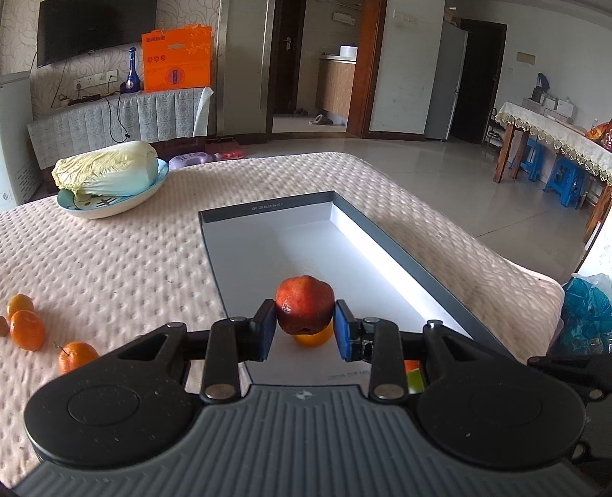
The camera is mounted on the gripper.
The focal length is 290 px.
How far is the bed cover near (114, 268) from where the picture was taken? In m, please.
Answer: 0.27 meters
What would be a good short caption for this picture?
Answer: Robot gripper holding a fruit
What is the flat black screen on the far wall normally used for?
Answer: Watching
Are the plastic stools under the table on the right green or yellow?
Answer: Blue
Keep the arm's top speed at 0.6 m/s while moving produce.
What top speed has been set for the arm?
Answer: 0.6 m/s
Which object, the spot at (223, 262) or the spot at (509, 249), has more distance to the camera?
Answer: the spot at (509, 249)
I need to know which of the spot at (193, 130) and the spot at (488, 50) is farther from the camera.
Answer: the spot at (488, 50)
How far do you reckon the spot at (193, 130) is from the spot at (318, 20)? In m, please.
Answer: 2.49 meters
